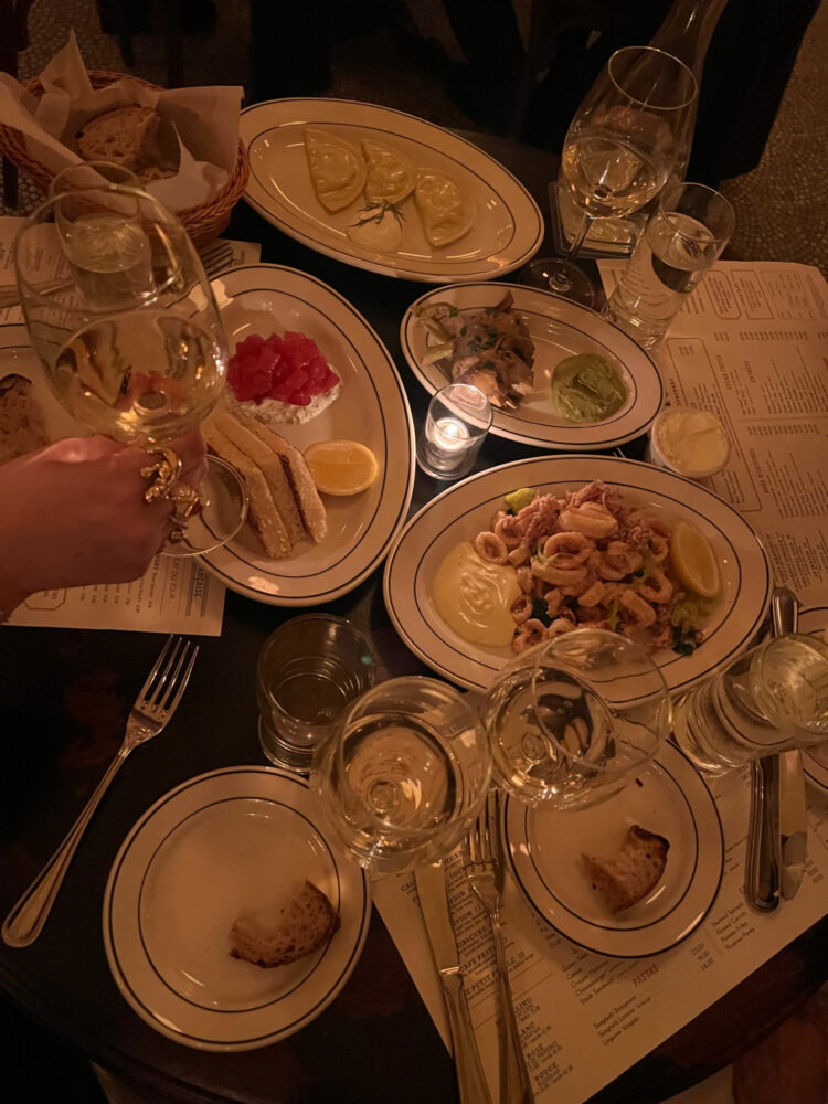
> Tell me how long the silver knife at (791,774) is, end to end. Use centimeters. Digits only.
19.5
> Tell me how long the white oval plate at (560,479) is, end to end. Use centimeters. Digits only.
26.3
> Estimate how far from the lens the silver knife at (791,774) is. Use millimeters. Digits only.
701
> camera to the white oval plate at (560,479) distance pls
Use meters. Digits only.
0.790
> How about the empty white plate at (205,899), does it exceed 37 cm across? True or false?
false
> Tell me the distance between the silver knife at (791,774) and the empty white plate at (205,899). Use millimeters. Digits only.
372
